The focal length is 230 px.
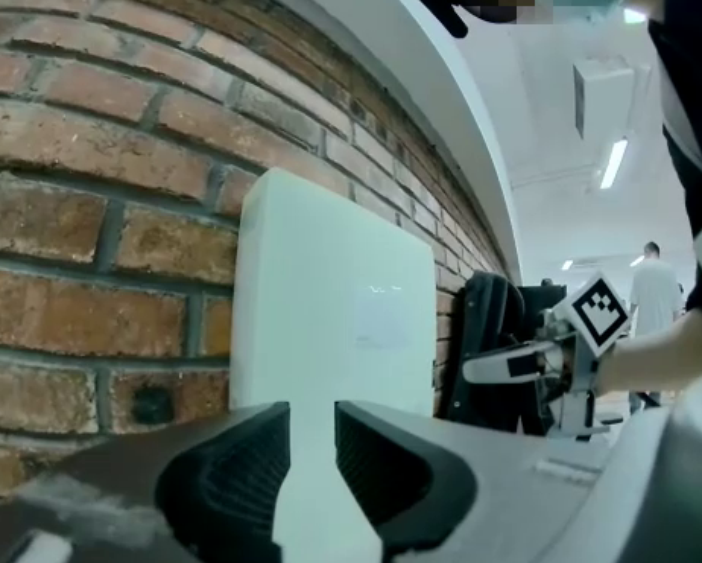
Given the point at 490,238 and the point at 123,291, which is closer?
the point at 123,291

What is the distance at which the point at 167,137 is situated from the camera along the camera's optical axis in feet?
0.419

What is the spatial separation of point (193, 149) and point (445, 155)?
0.709 m

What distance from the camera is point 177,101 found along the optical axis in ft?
0.428

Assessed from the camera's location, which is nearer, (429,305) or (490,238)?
(429,305)

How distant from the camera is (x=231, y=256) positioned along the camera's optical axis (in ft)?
0.548

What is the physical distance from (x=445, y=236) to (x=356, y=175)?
376mm

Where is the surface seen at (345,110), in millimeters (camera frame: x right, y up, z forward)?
(1, 264, 309)

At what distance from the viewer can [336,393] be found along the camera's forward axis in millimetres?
156

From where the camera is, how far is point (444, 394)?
53.0 centimetres

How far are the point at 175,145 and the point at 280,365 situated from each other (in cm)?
18.6

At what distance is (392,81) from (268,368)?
1.916ft

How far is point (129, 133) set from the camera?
0.104m

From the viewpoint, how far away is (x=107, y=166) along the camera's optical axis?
94 mm

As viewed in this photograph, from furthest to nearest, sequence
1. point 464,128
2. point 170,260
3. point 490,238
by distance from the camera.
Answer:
point 490,238 > point 464,128 > point 170,260

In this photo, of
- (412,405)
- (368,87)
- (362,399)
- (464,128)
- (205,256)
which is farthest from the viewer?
(464,128)

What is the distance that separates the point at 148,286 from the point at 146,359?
0.166 ft

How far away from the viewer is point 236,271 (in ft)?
0.536

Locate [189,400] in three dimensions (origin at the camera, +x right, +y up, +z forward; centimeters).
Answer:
(-11.5, -8.9, 13.0)

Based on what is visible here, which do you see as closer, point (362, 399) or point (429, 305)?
point (362, 399)

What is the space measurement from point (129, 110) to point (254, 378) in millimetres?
221

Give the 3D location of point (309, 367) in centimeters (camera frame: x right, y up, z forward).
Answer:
(-2.6, -5.6, 14.1)

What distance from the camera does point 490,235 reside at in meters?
1.167
